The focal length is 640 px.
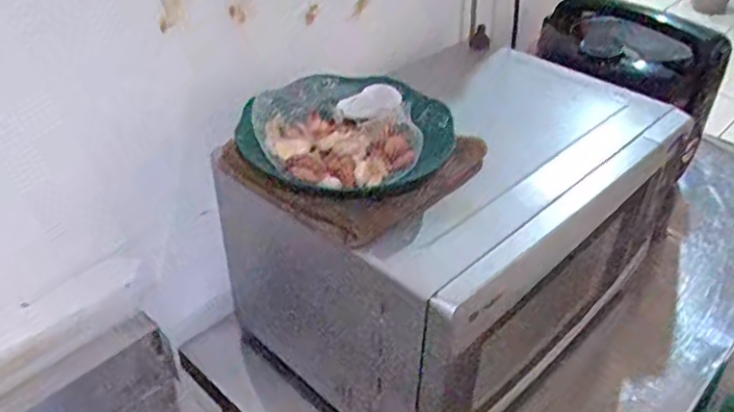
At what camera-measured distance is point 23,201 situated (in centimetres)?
69.3

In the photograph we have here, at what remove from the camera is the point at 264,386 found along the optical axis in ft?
2.797

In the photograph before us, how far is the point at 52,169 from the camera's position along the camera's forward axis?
0.704m

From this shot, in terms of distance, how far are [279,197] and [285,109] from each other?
0.409 feet

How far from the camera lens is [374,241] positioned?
0.555 metres

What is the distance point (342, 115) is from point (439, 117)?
9.9 cm

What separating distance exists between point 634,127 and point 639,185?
9.6cm

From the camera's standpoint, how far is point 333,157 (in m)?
0.610

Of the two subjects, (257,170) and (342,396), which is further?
(342,396)

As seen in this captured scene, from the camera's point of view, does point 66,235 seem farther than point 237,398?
No

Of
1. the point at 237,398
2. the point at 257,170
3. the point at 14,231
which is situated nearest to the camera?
the point at 257,170

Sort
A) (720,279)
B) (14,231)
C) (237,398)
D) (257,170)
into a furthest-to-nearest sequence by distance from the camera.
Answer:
(720,279) → (237,398) → (14,231) → (257,170)

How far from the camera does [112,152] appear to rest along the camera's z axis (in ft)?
2.368

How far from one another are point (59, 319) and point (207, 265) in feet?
0.562

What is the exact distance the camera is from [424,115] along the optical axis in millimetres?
648

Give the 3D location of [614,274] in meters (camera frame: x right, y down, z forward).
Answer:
(0.316, 0.088, 0.816)

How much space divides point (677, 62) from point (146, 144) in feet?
2.665

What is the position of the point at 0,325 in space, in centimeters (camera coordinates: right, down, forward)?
(-39.2, 12.8, 68.3)

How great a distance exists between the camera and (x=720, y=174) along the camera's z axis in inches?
43.59

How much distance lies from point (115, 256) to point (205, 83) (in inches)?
8.90

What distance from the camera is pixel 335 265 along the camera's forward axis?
0.584 metres

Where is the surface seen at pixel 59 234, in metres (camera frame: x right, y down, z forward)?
(-0.343, 0.032, 0.711)
